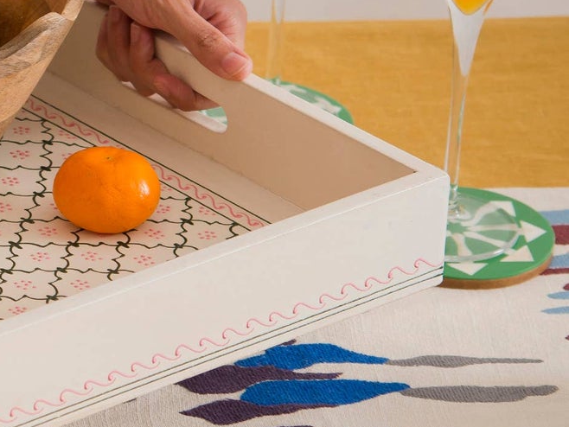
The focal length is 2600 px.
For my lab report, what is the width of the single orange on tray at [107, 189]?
0.05 meters
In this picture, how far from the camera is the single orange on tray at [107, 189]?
1.30 meters
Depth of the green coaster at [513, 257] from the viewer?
1.44 meters
